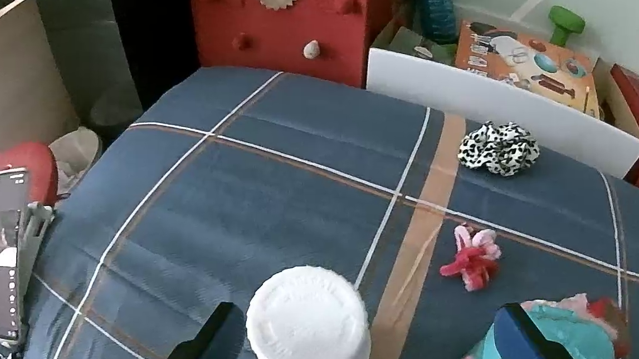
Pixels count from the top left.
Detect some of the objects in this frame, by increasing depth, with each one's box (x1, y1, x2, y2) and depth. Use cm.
black white spotted scrunchie: [457, 122, 540, 176], 32.0 cm
green dumbbell: [549, 6, 586, 47], 47.7 cm

